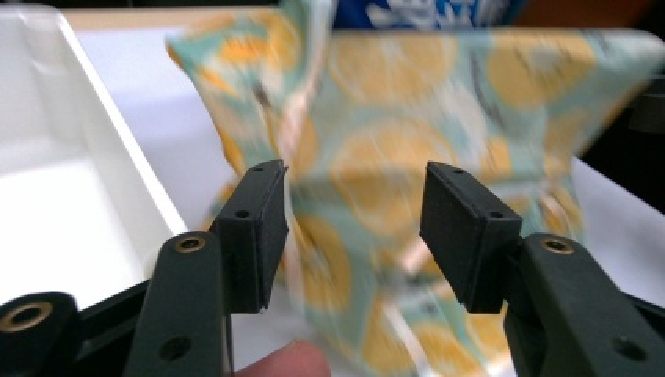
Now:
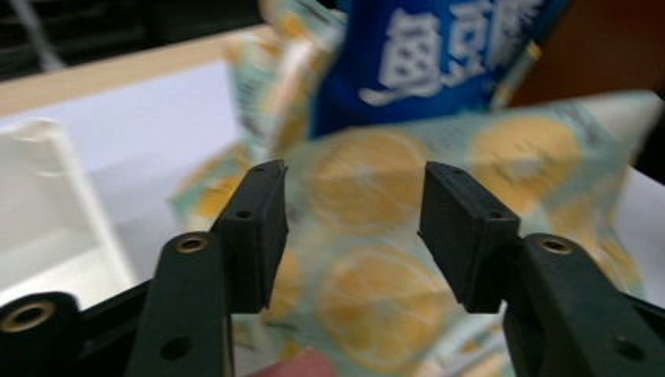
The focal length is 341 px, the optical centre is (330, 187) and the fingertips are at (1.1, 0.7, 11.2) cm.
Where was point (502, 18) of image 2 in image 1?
out of view
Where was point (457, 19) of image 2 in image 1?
out of view
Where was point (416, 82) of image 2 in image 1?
[416, 11]
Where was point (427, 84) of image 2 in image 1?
[425, 17]
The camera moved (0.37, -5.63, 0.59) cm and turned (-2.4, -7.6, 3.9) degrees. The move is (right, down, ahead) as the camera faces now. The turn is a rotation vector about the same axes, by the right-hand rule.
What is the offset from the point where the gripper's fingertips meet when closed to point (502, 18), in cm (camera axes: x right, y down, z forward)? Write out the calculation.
Match in image 1: out of view, so can't triangulate
Estimated depth ≈ 17.3 cm
Right of the camera = (x - centre x) × depth / focal length = (502 - 330) × 17.3 / 341 = 8.7 cm
Down from the camera = (y - centre y) × depth / focal length = (18 - 187) × 17.3 / 341 = -8.6 cm
From the fingertips = (right, down, depth) - fingertips = (8.7, -8.6, 17.3) - (1.1, 0.7, 11.2) = (7.6, -9.3, 6.1) cm
Between the fingers? no
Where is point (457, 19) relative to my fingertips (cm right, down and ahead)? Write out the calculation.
Match in image 1: out of view, so can't triangulate
Estimated depth ≈ 15.2 cm
Right of the camera = (x - centre x) × depth / focal length = (457 - 330) × 15.2 / 341 = 5.7 cm
Down from the camera = (y - centre y) × depth / focal length = (19 - 187) × 15.2 / 341 = -7.5 cm
From the fingertips = (right, down, depth) - fingertips = (5.7, -7.5, 15.2) - (1.1, 0.7, 11.2) = (4.6, -8.2, 4.0) cm
Between the fingers? no
